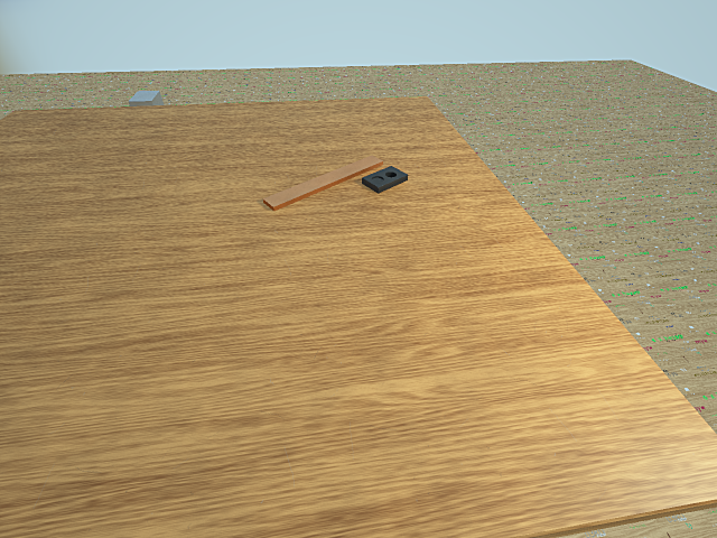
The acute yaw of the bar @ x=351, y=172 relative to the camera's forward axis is 47 deg.
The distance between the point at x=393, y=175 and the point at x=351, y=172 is 8.3 cm.
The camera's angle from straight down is 47 deg.
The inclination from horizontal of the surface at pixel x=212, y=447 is 0 deg.
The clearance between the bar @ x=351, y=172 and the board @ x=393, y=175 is 2.8 cm.
